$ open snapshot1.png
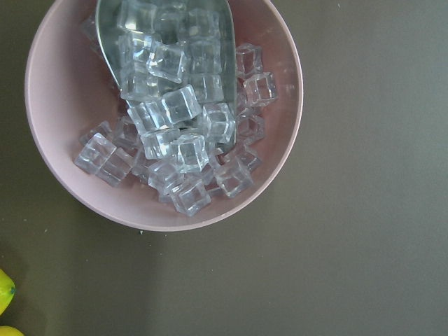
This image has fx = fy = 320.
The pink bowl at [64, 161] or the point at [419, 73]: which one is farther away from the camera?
The point at [419, 73].

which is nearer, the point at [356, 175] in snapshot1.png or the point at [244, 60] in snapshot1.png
The point at [244, 60] in snapshot1.png.

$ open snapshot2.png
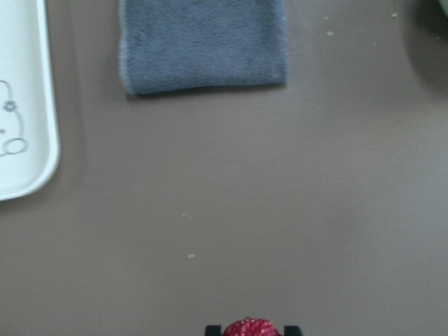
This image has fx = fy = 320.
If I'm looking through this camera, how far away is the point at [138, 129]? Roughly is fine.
243mm.

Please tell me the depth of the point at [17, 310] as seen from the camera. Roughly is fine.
228mm.

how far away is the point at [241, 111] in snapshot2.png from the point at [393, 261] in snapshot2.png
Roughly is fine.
145mm.

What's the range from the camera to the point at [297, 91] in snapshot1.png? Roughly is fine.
237mm.

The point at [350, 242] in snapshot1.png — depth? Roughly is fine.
342mm.

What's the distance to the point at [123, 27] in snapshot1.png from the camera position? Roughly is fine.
238mm.

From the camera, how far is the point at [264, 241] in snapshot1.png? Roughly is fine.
341mm.

